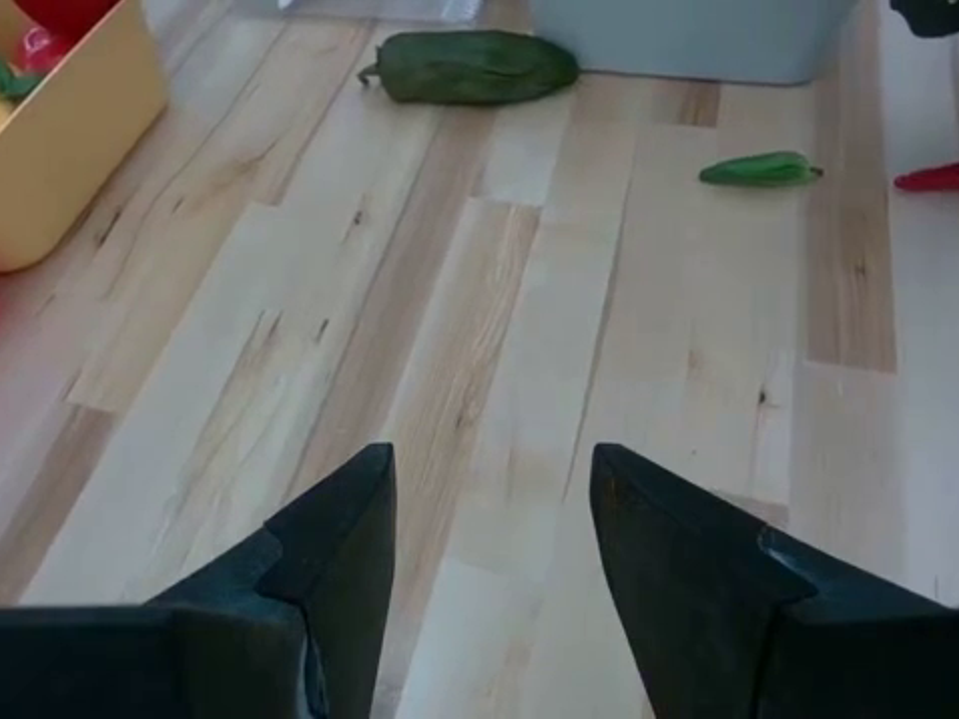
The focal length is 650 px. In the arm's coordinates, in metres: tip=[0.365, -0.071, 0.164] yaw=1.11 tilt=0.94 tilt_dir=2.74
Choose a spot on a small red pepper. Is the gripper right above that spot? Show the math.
Small red pepper: pixel (955, 177)
Where the gripper would land: (496, 656)
Gap right in the picture ≈ 0.248 m
Gap up in the picture ≈ 0.220 m
Picture right, in the arm's axes = (cos(yaw), sin(yaw)) = (cos(1.11), sin(1.11)) = (0.445, 0.896)
Picture up, in the arm's axes = (-sin(yaw), cos(yaw)) = (-0.896, 0.445)
Move = gap right × picture right + gap up × picture up = 0.248 × (0.445, 0.896) + 0.220 × (-0.896, 0.445) = (-0.087, 0.320) m
New position = tip + move = (0.365, -0.071) + (-0.087, 0.320) = (0.278, 0.249) m
Distance to move = √((-0.087)² + 0.320²) = 0.332 m
Lined up (within 0.02 m)? 0.332 ≥ 0.02, so no
